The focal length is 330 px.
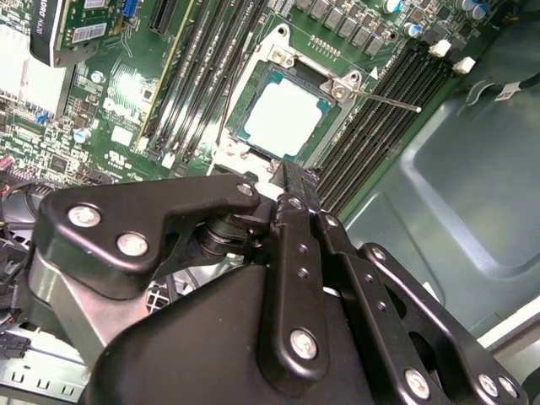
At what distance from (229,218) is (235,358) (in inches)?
1.99

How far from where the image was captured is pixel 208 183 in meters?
0.105

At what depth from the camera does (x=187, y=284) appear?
324 millimetres

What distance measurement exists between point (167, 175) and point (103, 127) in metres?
0.056

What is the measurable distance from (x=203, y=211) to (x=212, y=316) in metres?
0.035

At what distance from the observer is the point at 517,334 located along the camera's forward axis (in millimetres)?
126

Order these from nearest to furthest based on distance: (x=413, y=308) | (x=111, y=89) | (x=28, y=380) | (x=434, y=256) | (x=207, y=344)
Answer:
(x=207, y=344) → (x=413, y=308) → (x=434, y=256) → (x=111, y=89) → (x=28, y=380)

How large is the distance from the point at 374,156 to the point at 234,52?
12.3cm

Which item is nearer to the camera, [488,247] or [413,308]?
[413,308]

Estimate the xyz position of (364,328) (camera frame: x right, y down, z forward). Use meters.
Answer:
(0.022, 0.030, 0.078)

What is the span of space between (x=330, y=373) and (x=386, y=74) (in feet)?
0.666

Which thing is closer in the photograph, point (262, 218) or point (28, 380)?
point (262, 218)

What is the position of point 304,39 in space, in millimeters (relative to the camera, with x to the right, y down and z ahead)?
(22, -101, 208)

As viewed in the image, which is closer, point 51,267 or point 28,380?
point 51,267

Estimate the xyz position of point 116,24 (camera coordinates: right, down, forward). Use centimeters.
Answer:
(-8.9, -10.3, 19.3)

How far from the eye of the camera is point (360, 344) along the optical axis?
0.254 ft

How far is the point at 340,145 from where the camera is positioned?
0.244 m

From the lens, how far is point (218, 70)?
21.6 cm

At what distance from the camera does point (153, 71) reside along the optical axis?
217 millimetres

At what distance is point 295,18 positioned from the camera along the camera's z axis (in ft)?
0.662

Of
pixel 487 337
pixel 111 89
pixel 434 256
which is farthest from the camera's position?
pixel 111 89

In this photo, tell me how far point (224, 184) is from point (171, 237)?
0.083ft

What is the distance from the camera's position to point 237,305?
0.073 m
